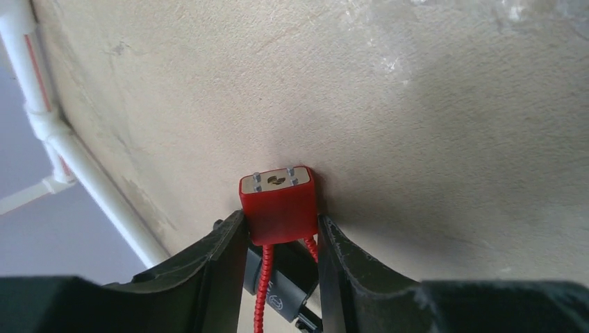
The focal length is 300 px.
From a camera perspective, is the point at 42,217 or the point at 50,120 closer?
the point at 50,120

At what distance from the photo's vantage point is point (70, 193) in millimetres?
573

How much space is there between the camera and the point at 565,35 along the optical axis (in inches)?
2.63

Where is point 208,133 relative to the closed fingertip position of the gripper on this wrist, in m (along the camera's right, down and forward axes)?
(-0.049, -0.046, 0.038)

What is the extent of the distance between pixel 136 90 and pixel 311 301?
0.199 metres

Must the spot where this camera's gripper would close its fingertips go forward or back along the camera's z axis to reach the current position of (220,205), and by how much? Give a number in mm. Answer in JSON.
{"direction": "forward", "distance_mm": 76}

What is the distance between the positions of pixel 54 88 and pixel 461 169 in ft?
1.509

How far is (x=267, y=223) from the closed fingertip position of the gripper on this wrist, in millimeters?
12

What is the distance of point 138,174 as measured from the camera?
319 mm

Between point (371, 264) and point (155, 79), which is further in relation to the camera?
point (155, 79)

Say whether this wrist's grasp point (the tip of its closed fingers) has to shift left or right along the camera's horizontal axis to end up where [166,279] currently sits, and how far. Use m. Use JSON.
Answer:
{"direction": "left", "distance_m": 0.022}

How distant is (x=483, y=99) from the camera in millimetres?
83

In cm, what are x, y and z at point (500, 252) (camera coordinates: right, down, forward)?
(6.9, 2.8, 10.1)

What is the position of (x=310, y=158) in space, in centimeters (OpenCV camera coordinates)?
(0.5, -0.5, 13.9)

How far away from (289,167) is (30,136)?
65.7cm

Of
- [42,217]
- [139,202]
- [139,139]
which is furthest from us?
[42,217]

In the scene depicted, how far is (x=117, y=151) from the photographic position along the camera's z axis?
33.1cm

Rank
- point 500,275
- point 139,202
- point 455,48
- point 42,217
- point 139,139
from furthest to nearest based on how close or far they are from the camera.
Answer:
point 42,217 → point 139,202 → point 139,139 → point 500,275 → point 455,48

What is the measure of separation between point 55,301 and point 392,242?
0.121 m

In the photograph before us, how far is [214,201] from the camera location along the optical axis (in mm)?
228

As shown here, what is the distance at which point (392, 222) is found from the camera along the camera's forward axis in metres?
0.125

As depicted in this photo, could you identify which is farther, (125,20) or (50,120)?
(50,120)

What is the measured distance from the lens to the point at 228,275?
9.0 centimetres

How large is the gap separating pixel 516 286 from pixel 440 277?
0.330 feet

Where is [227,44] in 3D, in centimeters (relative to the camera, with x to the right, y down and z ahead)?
(-3.3, -5.8, 13.7)

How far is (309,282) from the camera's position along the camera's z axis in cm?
16.0

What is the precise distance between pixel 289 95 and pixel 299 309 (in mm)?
116
